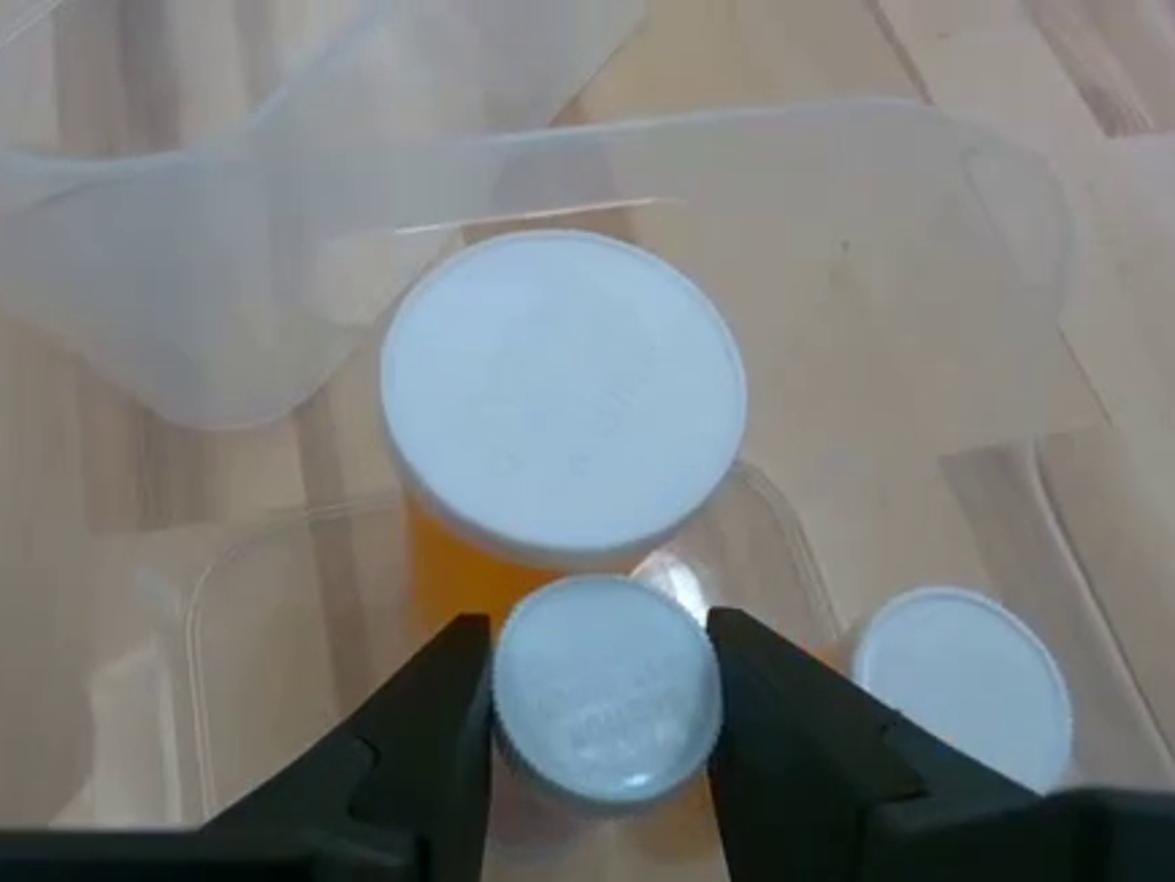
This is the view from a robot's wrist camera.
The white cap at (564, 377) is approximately 4.3 centimeters in width.
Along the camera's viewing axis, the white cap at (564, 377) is 10.3 centimeters out.
